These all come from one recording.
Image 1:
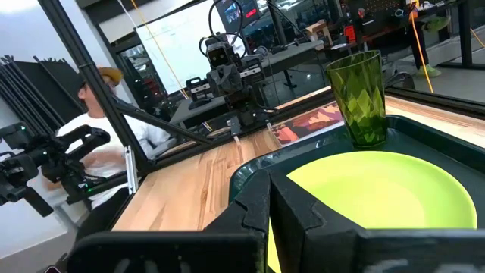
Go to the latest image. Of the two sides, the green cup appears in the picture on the right.
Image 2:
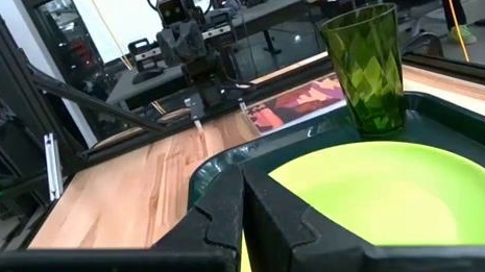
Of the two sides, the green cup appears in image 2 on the right.
